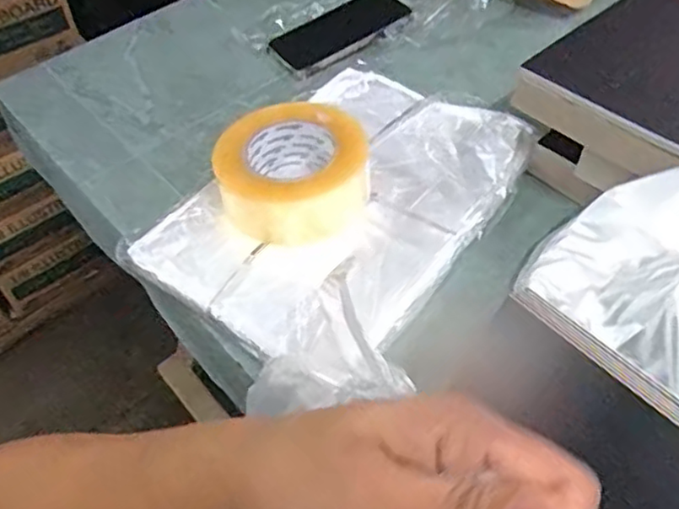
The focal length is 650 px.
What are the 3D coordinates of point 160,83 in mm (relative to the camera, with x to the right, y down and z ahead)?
(-210, -201, 749)

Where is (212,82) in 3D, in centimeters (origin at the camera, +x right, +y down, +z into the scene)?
(-14.7, -19.9, 73.4)

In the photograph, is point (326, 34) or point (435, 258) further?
point (326, 34)

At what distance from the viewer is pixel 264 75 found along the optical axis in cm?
74.6

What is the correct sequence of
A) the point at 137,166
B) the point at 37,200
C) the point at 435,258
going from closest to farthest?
the point at 435,258 → the point at 137,166 → the point at 37,200

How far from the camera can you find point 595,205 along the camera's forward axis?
51.3 cm

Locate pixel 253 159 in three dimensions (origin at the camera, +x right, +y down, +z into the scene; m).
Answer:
(-0.080, -0.088, 0.594)

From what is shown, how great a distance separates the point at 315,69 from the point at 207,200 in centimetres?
24.3

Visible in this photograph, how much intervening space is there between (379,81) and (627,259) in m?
0.332

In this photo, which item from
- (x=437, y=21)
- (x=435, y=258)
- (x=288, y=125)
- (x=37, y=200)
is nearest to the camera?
(x=435, y=258)

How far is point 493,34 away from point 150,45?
419 millimetres

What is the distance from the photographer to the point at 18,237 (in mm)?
1406

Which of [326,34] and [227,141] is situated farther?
[326,34]

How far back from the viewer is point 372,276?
0.517 meters

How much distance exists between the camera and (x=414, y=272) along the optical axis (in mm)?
524

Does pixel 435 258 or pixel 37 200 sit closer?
pixel 435 258

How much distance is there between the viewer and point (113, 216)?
0.658m

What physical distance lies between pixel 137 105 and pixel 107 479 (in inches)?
21.67

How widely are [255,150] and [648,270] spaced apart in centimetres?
33.7

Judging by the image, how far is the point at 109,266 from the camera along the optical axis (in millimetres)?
1577

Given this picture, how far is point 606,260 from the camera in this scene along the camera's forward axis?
47.3 centimetres

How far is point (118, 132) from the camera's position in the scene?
0.713 m

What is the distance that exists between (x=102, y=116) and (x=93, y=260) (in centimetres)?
89.1
